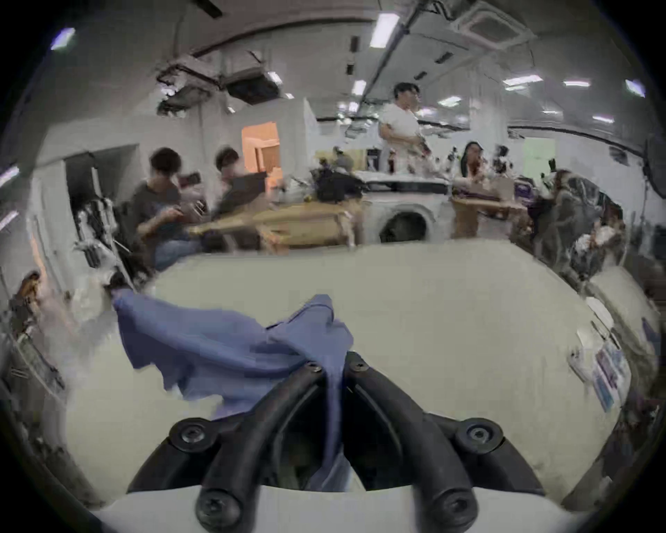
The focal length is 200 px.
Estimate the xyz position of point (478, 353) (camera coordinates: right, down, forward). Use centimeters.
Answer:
(34.0, 20.1, 35.4)

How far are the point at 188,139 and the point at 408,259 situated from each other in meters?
6.171

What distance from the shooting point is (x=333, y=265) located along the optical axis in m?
0.735

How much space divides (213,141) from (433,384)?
6410 millimetres

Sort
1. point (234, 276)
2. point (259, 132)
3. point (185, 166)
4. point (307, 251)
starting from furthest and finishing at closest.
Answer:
1. point (259, 132)
2. point (185, 166)
3. point (307, 251)
4. point (234, 276)

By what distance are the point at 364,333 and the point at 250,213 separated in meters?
0.805

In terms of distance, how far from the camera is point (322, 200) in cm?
103.9

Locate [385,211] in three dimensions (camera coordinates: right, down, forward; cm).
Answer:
(32.7, -34.6, 117.1)

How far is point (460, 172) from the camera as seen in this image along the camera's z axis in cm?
169.4

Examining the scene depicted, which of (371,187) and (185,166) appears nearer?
(371,187)

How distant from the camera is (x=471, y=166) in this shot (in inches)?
60.75

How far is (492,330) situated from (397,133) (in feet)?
4.851

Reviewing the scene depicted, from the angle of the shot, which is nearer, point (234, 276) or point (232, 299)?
point (232, 299)

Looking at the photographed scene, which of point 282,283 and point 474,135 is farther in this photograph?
point 474,135

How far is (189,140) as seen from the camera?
3691 millimetres

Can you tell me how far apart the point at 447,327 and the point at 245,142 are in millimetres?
6487

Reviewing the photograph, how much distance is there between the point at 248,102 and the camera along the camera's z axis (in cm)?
408.6

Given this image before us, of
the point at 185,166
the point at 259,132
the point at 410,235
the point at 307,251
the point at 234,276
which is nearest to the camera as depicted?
the point at 234,276

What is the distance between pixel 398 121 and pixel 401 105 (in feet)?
0.854

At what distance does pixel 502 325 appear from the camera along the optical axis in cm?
40.4

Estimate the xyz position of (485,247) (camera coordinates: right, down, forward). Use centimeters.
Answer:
(78.2, -9.9, 82.0)

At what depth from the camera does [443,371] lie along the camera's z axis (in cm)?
33.4

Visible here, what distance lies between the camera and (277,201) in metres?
1.044
